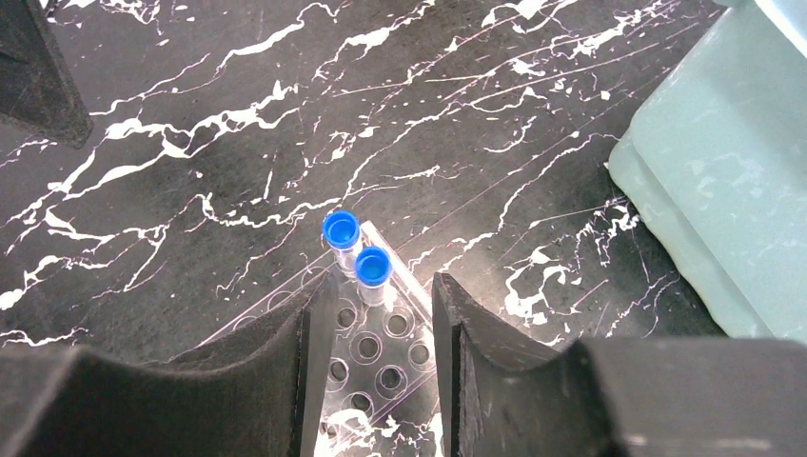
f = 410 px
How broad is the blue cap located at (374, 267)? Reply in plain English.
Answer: The real width of the blue cap located at (374, 267) is roughly 1.2 centimetres.
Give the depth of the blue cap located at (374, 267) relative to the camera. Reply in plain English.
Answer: The z-distance from the camera to the blue cap located at (374, 267) is 15.2 centimetres.
